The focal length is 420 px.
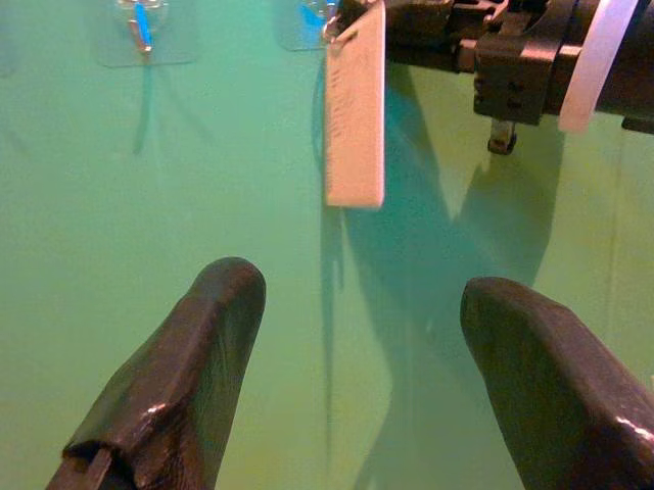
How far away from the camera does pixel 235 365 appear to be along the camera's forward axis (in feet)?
0.275

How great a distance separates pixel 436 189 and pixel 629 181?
108mm

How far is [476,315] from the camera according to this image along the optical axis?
3.85 inches

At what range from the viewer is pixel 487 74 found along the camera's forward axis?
0.148 meters

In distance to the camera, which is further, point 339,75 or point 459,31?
point 339,75

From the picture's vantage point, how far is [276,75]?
21.2 cm

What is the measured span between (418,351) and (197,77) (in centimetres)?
19.2

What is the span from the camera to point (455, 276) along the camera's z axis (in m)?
0.235

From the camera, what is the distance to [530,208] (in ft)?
0.745

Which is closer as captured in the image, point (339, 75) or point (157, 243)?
point (339, 75)

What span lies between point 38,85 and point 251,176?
0.376ft

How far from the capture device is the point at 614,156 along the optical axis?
224mm

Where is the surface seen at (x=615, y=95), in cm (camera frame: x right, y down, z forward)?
(9.6, -5.1, 13.8)

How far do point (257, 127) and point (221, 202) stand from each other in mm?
44

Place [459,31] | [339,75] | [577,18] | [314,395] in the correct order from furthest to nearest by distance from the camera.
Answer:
[314,395] → [339,75] → [459,31] → [577,18]

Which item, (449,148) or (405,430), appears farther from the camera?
(405,430)

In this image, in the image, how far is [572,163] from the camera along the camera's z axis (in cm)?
22.3

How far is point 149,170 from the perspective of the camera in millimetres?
218

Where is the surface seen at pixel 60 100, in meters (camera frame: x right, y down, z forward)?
(-0.136, -0.074, 0.210)

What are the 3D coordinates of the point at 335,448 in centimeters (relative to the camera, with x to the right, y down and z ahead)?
(0.3, 12.3, 25.3)

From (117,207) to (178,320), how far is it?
0.175 m

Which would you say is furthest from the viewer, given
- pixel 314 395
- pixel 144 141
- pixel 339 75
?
pixel 314 395
